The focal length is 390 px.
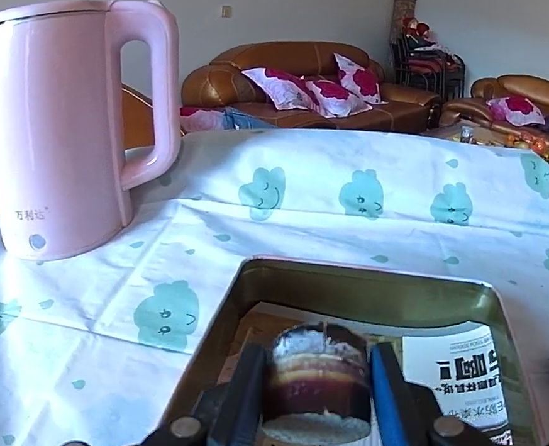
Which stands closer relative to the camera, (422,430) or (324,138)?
(422,430)

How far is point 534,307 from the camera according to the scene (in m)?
0.237

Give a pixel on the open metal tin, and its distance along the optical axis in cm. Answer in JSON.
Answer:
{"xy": [366, 281], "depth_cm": 21.5}

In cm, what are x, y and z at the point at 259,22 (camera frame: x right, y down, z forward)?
(-14.9, -152.9, 266.3)

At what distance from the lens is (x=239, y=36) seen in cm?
259.3

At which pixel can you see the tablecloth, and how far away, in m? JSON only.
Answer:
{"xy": [14, 330], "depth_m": 0.220}

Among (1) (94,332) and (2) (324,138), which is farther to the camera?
(2) (324,138)

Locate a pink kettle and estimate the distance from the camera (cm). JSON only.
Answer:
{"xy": [68, 122], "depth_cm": 27.6}

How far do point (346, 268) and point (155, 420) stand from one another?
0.134 meters

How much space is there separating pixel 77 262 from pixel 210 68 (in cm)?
228.9

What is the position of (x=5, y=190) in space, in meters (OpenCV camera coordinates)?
(-0.238, -0.034, 0.277)

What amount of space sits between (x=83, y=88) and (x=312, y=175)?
0.751ft

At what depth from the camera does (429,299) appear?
20.8 centimetres

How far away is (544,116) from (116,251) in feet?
11.879

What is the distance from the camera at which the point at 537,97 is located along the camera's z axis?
2.867 m

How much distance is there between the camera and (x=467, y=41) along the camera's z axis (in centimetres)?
350.3

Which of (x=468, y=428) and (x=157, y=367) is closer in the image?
(x=468, y=428)

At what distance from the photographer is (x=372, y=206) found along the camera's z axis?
1.208 ft

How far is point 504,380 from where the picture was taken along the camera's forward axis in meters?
0.159

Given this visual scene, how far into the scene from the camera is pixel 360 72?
2942mm
